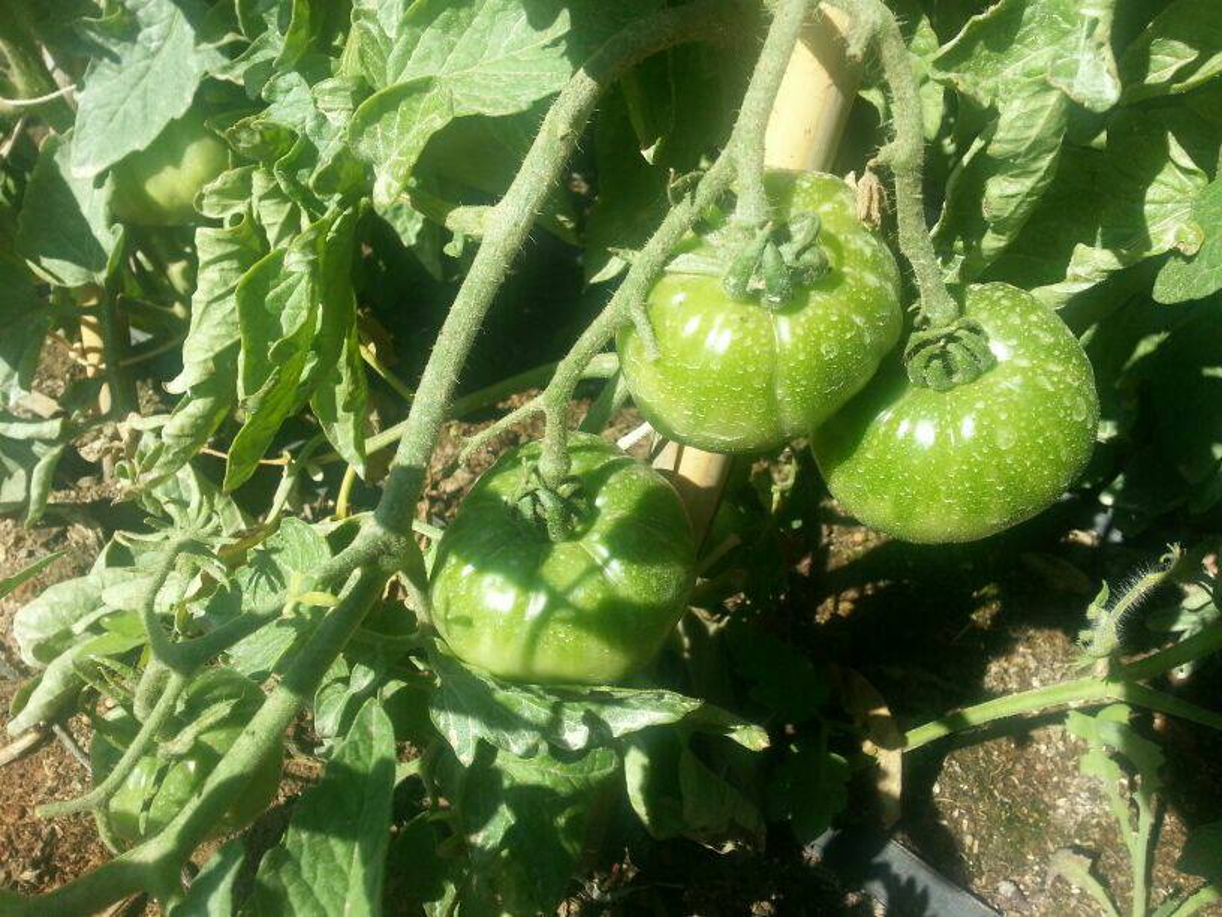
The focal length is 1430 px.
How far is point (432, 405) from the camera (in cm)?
35.0
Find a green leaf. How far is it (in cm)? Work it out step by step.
Location: (560, 713)
Edges: (432, 707), (767, 737)
Size in the image = sqrt((767 - 432)^2 + (737 - 707)^2) = 336 px
Physical size: about 9.0 cm
Distance from the camera = focal length * physical size / size in the image = 1430 * 9.0 / 336 = 38.3 cm
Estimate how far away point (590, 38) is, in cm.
36.3
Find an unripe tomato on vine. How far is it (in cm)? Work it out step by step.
Location: (767, 324)
Edges: (653, 426), (869, 231)
Size in the image = sqrt((869 - 653)^2 + (426 - 231)^2) = 291 px
Physical size: about 6.6 cm
Distance from the camera = focal length * physical size / size in the image = 1430 * 6.6 / 291 = 32.4 cm
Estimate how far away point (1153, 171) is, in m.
0.355
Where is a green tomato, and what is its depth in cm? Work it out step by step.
Location: (968, 433)
Edges: (845, 508), (1087, 361)
Size in the image = sqrt((1087 - 845)^2 + (508 - 361)^2) = 283 px
Physical size: about 6.7 cm
Distance from the camera = focal length * physical size / size in the image = 1430 * 6.7 / 283 = 33.9 cm
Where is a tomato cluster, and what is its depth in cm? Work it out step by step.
Location: (755, 411)
Edges: (432, 595), (1043, 307)
Size in the image = sqrt((1043 - 432)^2 + (595 - 307)^2) = 675 px
Physical size: about 16.0 cm
Distance from the camera = focal length * physical size / size in the image = 1430 * 16.0 / 675 = 33.9 cm
